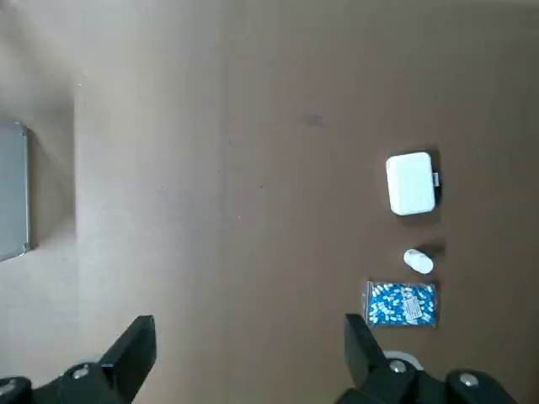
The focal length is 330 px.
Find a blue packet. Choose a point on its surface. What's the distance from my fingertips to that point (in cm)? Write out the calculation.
Where the fingertips would meet: at (252, 317), depth: about 15.6 cm
Blue packet: at (392, 303), depth: about 63.0 cm
Forward = object depth - fingertip depth = 63.0 - 15.6 = 47.4 cm
Right of the fingertips: about 24.4 cm
Down from the fingertips: about 14.0 cm
Total distance = sqrt(forward^2 + right^2 + down^2) = sqrt(47.4^2 + 24.4^2 + 14.0^2) = 55.1 cm
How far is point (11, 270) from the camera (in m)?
0.641
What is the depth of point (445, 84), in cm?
59.7
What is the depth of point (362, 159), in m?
0.612
